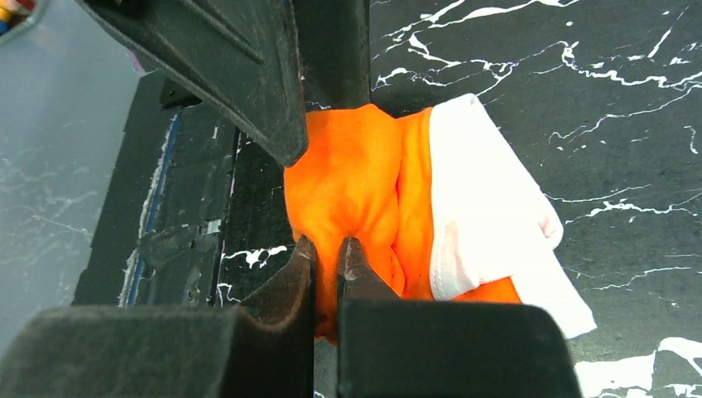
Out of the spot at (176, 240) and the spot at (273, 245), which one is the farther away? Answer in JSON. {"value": "spot at (176, 240)"}
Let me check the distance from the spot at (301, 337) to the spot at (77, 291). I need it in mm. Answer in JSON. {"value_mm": 265}
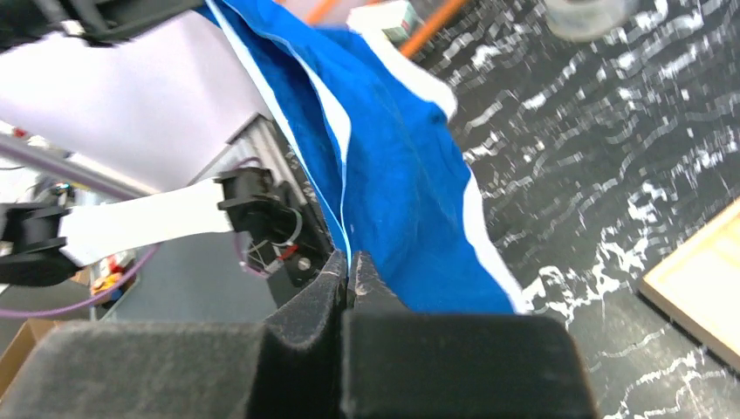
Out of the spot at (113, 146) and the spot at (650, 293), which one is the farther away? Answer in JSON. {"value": "spot at (113, 146)"}
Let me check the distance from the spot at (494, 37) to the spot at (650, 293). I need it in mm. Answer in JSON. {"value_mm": 418}
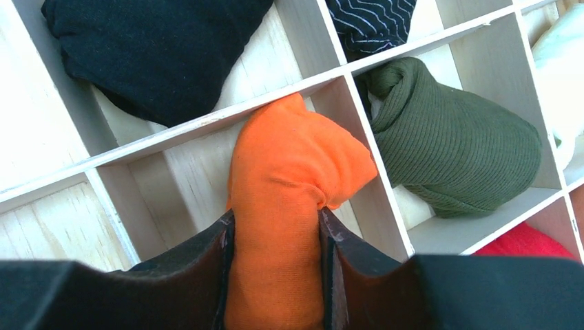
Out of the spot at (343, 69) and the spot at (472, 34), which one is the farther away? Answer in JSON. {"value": "spot at (472, 34)"}
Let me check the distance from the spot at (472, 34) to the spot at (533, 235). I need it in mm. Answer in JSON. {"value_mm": 130}
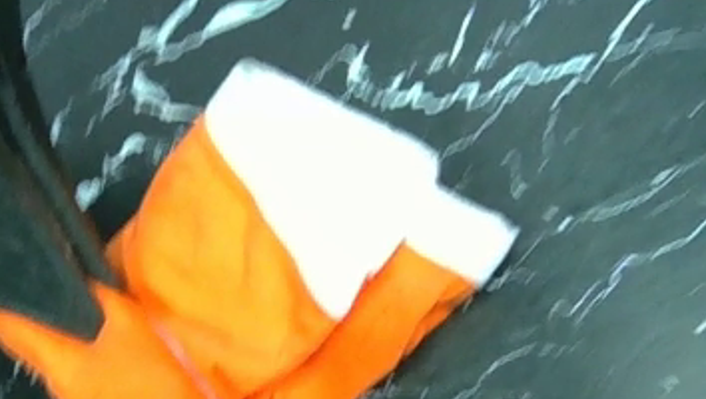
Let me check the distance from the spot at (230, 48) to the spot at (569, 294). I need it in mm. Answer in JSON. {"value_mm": 153}
